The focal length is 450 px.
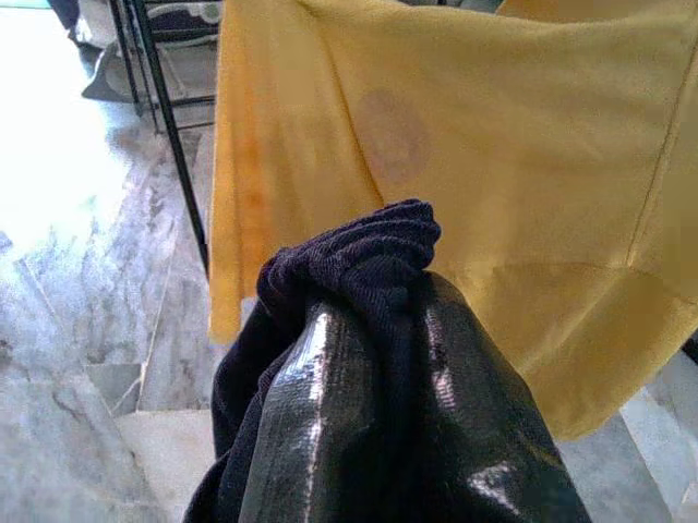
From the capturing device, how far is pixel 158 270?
94.2 cm

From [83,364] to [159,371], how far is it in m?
0.14

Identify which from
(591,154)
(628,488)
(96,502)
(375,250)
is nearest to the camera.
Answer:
(375,250)

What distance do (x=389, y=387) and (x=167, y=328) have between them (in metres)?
0.88

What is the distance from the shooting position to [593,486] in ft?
2.52

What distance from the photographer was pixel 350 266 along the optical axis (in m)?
0.07

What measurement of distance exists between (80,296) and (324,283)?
0.97m

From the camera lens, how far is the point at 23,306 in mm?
846

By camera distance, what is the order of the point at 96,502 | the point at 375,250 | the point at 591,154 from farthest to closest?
1. the point at 96,502
2. the point at 591,154
3. the point at 375,250

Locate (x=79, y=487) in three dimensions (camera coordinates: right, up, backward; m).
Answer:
(-0.414, -0.347, -0.663)

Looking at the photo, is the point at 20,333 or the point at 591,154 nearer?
the point at 591,154

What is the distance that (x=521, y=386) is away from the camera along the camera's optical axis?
6.2cm

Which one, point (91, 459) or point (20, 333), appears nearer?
point (91, 459)

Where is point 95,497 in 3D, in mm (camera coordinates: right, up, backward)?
(-386, -359, -658)

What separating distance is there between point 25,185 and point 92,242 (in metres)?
0.27

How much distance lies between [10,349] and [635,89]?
0.98m

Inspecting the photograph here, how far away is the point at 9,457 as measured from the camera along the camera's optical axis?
0.68 metres

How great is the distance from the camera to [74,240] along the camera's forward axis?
3.172ft

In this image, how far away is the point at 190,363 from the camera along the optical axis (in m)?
0.82

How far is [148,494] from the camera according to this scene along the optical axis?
26.38 inches

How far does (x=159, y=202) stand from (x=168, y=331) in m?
0.38

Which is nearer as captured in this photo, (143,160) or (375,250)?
(375,250)

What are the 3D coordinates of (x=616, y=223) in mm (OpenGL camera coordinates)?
(148, 20, -243)
